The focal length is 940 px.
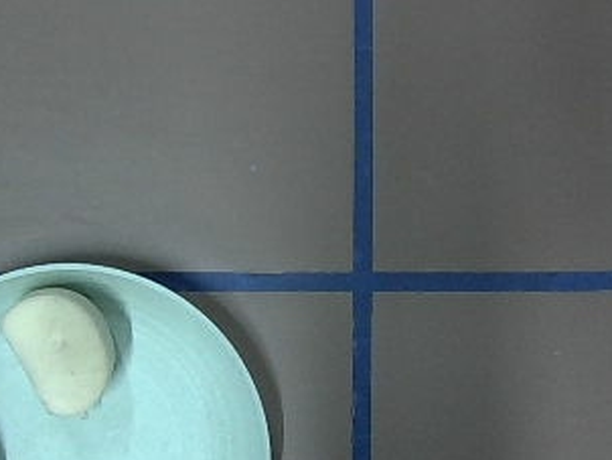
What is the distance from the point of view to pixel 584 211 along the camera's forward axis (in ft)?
1.627

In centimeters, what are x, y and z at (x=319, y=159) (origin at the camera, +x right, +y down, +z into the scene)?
(0.7, -3.7, 49.0)

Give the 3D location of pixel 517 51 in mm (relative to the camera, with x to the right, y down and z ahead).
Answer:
(110, -93, 493)

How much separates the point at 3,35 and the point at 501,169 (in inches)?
10.60

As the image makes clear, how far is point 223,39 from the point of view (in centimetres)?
48.7

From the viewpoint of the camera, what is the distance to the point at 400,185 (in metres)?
0.492

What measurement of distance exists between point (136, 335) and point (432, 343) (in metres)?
0.154

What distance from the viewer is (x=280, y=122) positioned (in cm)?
48.8

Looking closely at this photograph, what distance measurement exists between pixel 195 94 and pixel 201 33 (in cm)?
3.2

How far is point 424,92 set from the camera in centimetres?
49.2

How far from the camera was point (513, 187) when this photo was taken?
0.494 meters

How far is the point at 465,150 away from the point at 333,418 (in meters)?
0.156

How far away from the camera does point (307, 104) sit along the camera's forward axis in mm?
489

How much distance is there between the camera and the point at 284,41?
0.488m

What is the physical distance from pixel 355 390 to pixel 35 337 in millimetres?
166

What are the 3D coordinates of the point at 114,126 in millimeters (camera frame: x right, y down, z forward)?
(-100, -54, 485)

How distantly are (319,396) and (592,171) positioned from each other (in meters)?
0.184

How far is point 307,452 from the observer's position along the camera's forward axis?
0.492 meters
